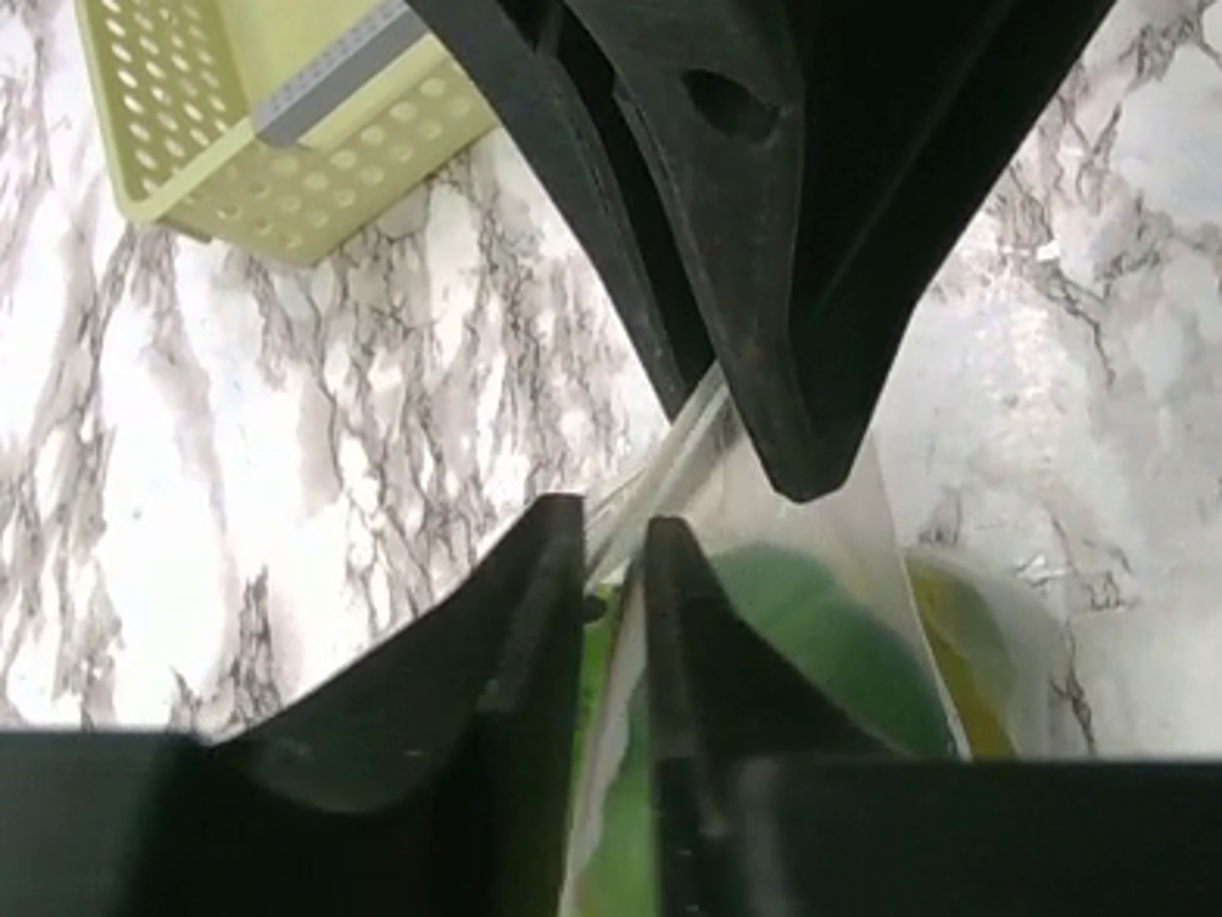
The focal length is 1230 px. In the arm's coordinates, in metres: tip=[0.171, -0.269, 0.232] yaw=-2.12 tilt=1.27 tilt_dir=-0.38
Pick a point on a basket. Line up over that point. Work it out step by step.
Basket: at (279, 98)
Spot straight below the gripper: (1035, 705)
Error right in the image ~ -0.203 m
Error up in the image ~ 0.200 m
Image right, in the arm's axes = (cos(yaw), sin(yaw)) = (cos(-2.12), sin(-2.12)) = (-0.522, -0.853)
Image up, in the arm's axes = (-sin(yaw), cos(yaw)) = (0.853, -0.522)
Move = error right * image right + error up * image up = -0.203 * (-0.522, -0.853) + 0.200 * (0.853, -0.522) = (0.277, 0.069) m
Goal = tip + move = (0.171, -0.269) + (0.277, 0.069) = (0.448, -0.200) m
Distance to move = sqrt(0.277**2 + 0.069**2) = 0.285 m
Already lined up (within 0.02 m)? 0.285 >= 0.02, so no
